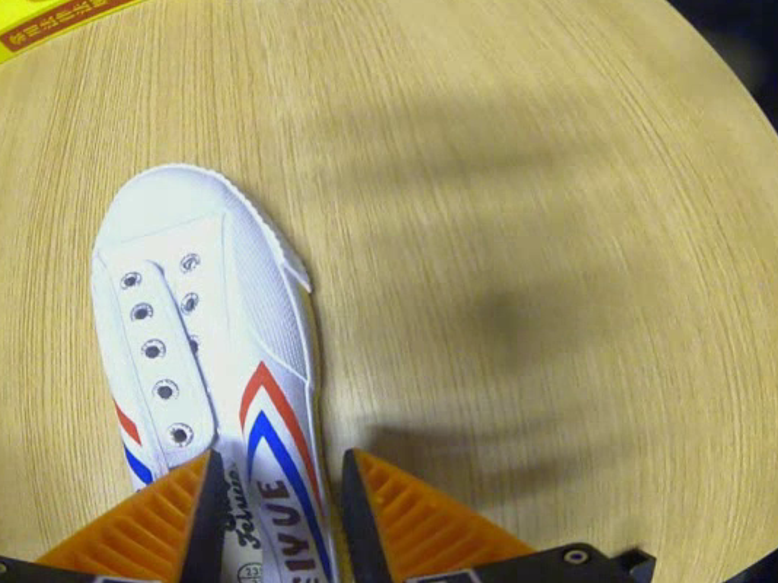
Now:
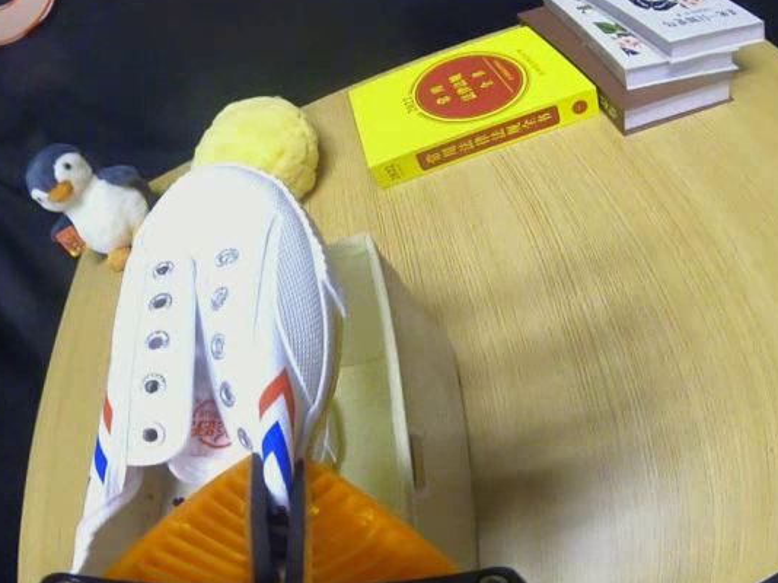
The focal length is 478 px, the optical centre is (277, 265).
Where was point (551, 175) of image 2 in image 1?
[110, 51]
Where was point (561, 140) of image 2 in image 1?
[154, 10]
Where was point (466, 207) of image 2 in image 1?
[17, 93]
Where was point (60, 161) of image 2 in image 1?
out of view
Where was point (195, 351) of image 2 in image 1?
moved
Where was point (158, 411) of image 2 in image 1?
moved
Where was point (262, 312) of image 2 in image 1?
moved
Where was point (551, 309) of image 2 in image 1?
[24, 212]
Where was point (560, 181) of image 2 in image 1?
[114, 57]
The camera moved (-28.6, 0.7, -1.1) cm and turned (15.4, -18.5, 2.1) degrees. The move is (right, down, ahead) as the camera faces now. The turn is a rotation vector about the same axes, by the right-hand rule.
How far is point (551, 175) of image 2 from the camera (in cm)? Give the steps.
Match in image 1: (110, 51)
Lens distortion: too large to triangulate
Depth by eye ≈ 40.4 cm
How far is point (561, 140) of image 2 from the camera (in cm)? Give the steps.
Match in image 1: (154, 10)
Lens distortion: too large to triangulate
Depth by eye ≈ 41.7 cm
